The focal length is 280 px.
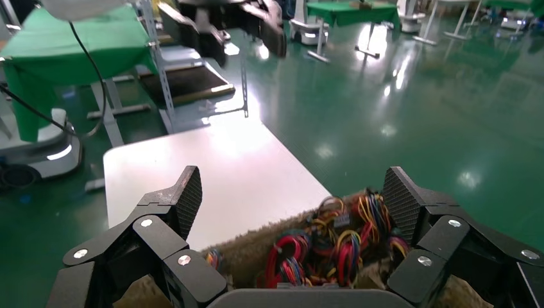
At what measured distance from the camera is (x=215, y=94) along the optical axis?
158.6 centimetres

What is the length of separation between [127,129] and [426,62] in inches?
124.22

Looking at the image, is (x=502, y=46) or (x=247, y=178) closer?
(x=247, y=178)

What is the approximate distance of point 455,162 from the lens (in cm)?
183.6

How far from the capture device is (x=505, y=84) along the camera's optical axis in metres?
2.72

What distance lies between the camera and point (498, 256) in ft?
0.28

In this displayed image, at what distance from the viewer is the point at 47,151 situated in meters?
1.63

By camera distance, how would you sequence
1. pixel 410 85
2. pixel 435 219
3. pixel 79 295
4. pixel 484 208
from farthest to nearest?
pixel 410 85
pixel 484 208
pixel 435 219
pixel 79 295

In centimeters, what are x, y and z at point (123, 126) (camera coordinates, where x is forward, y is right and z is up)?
(220.5, -118.8, 24.0)

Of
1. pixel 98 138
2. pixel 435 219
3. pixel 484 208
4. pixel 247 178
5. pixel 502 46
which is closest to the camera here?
pixel 435 219

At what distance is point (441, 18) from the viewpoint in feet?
14.99

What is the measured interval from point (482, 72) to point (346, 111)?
5.838 feet

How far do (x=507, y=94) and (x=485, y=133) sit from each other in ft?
2.70

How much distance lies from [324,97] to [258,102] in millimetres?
611

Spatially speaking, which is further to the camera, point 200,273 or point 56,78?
point 56,78

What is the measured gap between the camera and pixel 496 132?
209.3cm

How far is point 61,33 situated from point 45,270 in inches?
44.25

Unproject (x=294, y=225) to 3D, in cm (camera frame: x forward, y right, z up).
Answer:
(37.6, 2.8, -9.2)

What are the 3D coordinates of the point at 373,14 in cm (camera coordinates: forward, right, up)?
(302.7, 109.0, 155.3)

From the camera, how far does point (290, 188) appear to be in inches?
30.80

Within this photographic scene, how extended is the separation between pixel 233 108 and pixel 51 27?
1004 millimetres

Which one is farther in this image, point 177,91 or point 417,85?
point 417,85

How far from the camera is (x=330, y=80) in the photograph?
2.83 metres
